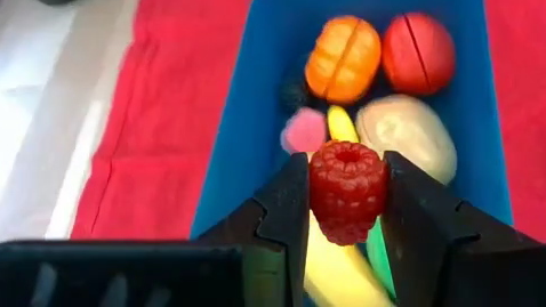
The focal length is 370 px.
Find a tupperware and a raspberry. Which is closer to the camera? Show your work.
Tupperware: at (238, 113), depth ≈ 18.9 cm
Raspberry: at (345, 190), depth ≈ 8.5 cm
Comparison: 8.5 < 18.9
Closer: raspberry
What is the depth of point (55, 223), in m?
0.236
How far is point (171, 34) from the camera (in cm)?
30.2
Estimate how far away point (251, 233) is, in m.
0.061
